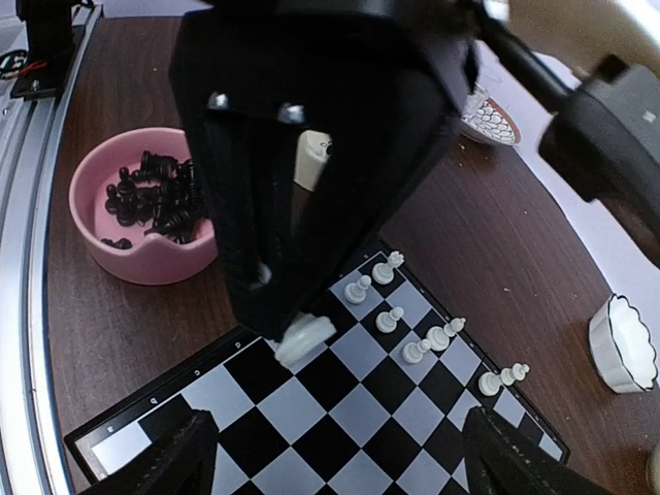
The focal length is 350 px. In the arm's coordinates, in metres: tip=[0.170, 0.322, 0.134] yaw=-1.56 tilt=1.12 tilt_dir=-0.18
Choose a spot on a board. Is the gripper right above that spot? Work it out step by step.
Board: pixel (361, 422)
Where the gripper would land: (271, 454)
Offset right in the image ≈ 0.056 m
Offset up in the image ≈ 0.022 m
Image right, in the arm's axes = (cos(yaw), sin(yaw)) = (cos(-1.56), sin(-1.56)) = (0.011, -1.000)
Image up, in the arm's axes = (-sin(yaw), cos(yaw)) = (1.000, 0.011)
Move = offset right × image right + offset up × image up = 0.056 × (0.011, -1.000) + 0.022 × (1.000, 0.011) = (0.023, -0.056) m
Target = tip + move = (0.170, 0.322) + (0.023, -0.056) = (0.193, 0.266) m
Distance to move = √(0.023² + (-0.056)²) = 0.061 m
Lined up (within 0.02 m)? 0.061 ≥ 0.02, so no
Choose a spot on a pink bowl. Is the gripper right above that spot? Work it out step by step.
Pink bowl: pixel (157, 262)
Where the gripper would land: (271, 454)
Offset right in the image ≈ -0.084 m
Offset up in the image ≈ 0.100 m
Image right, in the arm's axes = (cos(yaw), sin(yaw)) = (cos(-1.56), sin(-1.56)) = (0.011, -1.000)
Image up, in the arm's axes = (-sin(yaw), cos(yaw)) = (1.000, 0.011)
Move = offset right × image right + offset up × image up = -0.084 × (0.011, -1.000) + 0.100 × (1.000, 0.011) = (0.099, 0.085) m
Target = tip + move = (0.170, 0.322) + (0.099, 0.085) = (0.269, 0.407) m
Distance to move = √(0.099² + 0.085²) = 0.130 m
Lined up (within 0.02 m)? 0.130 ≥ 0.02, so no
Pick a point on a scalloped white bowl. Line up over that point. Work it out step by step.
Scalloped white bowl: pixel (613, 342)
Where the gripper would land: (271, 454)
Offset right in the image ≈ 0.376 m
Offset up in the image ≈ 0.083 m
Image right, in the arm's axes = (cos(yaw), sin(yaw)) = (cos(-1.56), sin(-1.56)) = (0.011, -1.000)
Image up, in the arm's axes = (-sin(yaw), cos(yaw)) = (1.000, 0.011)
Move = offset right × image right + offset up × image up = 0.376 × (0.011, -1.000) + 0.083 × (1.000, 0.011) = (0.087, -0.375) m
Target = tip + move = (0.170, 0.322) + (0.087, -0.375) = (0.257, -0.053) m
Distance to move = √(0.087² + (-0.375)²) = 0.385 m
Lined up to begin with (within 0.02 m)? 0.385 ≥ 0.02, so no
